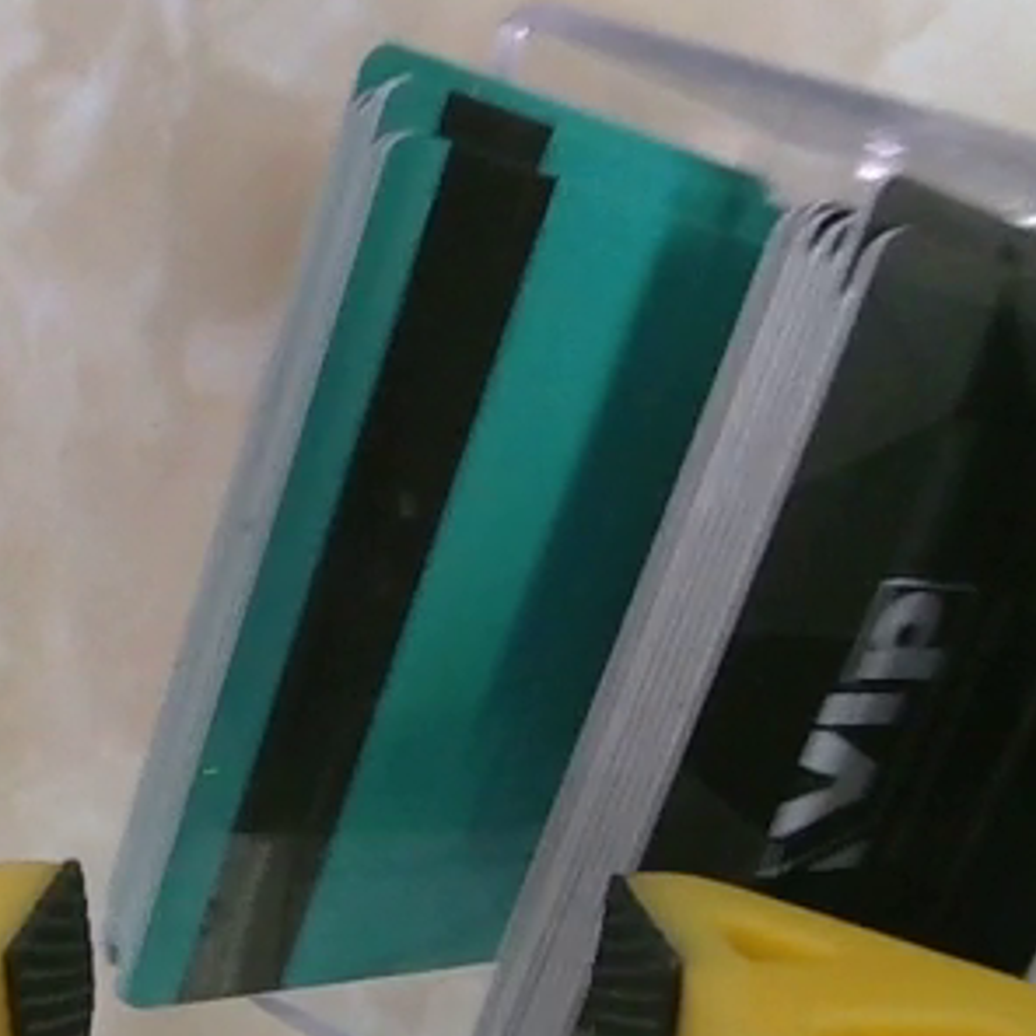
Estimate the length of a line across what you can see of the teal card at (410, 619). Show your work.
Physical size ~ 8.9 cm
Edge pixels: (288, 987), (580, 111)
Size in the image = sqrt((580 - 288)**2 + (987 - 111)**2) = 923 px
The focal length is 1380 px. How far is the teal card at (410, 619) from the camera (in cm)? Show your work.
Distance = focal length * physical size / size in the image = 1380 * 8.9 / 923 = 13.3 cm
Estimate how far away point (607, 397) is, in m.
0.130
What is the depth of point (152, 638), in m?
0.232
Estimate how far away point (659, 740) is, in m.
0.111
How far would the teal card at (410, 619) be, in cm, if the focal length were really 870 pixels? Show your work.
Distance = focal length * physical size / size in the image = 870 * 8.9 / 923 = 8.4 cm
